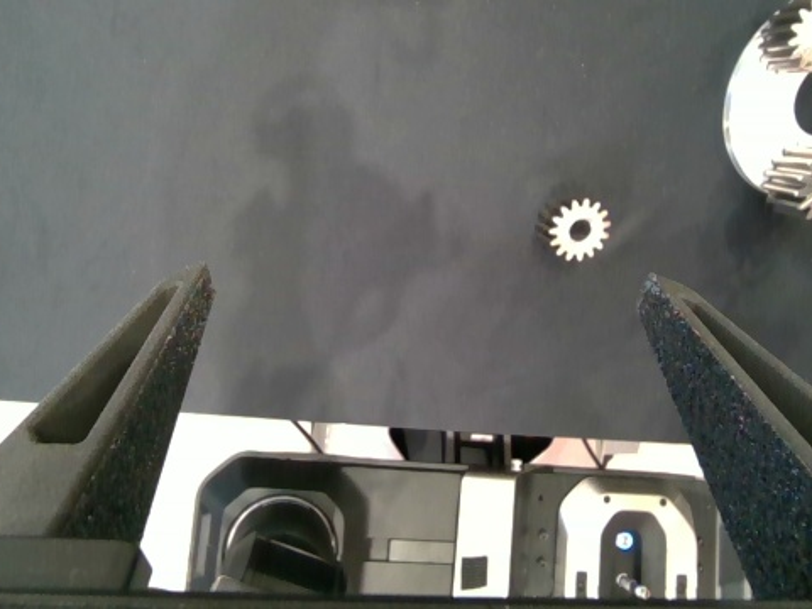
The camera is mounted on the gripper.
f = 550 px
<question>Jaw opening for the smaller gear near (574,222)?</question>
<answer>4.5 cm</answer>
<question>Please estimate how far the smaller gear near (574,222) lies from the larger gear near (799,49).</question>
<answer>16.2 cm</answer>
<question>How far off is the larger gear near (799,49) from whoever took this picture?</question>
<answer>32.8 cm</answer>
